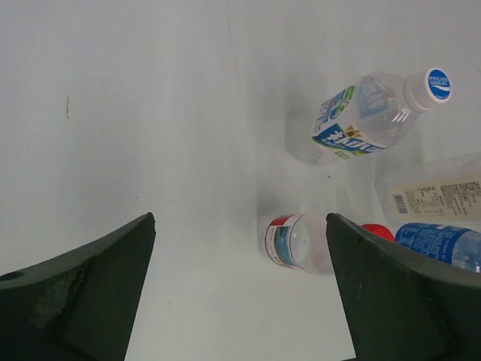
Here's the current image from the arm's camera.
If the robot picked up the bottle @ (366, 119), which way would it have to carry it in the image to reach the pale yellow label, down or up?
(A) up
(B) down
B
which direction does the bottle need to be dragged to reach the pale yellow label, right or left?
(A) left
(B) right
B
Is the bottle too wide for gripper fingers that max out at 5.6 in?
(A) No
(B) Yes
A
